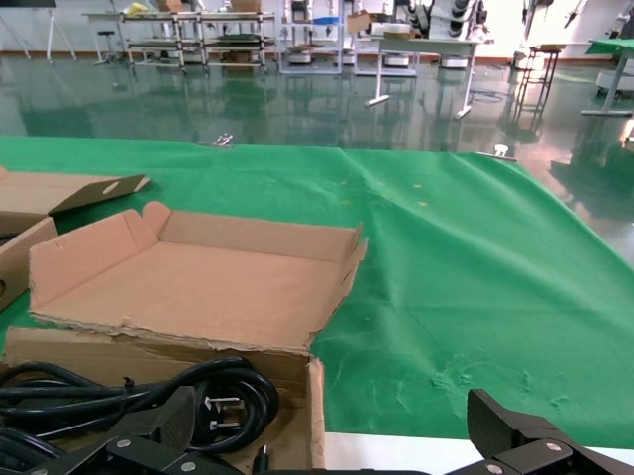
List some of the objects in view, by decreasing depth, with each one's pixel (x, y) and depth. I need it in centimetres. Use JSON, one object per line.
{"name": "metal shelf cart", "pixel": [320, 47], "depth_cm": 470.4}
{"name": "grey table", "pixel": [416, 46], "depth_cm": 283.7}
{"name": "open cardboard box", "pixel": [27, 199], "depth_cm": 48.3}
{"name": "green tablecloth", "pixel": [473, 274], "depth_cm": 40.2}
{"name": "open cardboard box", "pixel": [152, 295], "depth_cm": 33.5}
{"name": "black power cable", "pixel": [41, 402], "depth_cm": 25.0}

